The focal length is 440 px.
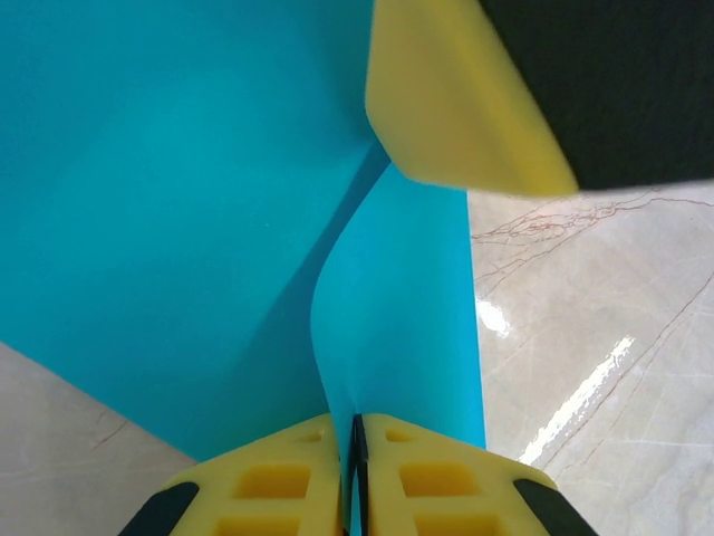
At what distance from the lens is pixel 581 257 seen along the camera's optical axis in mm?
114

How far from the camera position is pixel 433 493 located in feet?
0.231

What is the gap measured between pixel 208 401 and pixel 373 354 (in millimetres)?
34

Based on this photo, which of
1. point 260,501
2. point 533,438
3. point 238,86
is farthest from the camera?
point 533,438

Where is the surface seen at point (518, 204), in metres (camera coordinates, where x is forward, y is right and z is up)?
(0.107, 0.041, 0.016)

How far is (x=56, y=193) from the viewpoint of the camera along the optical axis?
0.240 ft

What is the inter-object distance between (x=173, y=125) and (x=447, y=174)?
0.050 meters

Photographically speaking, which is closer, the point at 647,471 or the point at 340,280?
the point at 340,280

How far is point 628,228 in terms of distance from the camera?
11.9 centimetres

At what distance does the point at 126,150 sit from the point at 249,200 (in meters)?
0.023

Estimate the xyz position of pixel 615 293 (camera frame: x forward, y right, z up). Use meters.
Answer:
(0.118, 0.072, -0.006)

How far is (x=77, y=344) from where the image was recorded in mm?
76

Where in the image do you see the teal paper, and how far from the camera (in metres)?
[167, 201], 0.079 metres

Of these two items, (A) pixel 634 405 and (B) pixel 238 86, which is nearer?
(B) pixel 238 86

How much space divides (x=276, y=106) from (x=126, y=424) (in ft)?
0.217

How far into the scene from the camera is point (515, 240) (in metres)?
0.107

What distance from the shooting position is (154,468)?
0.083 meters

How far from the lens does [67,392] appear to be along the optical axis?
0.077m
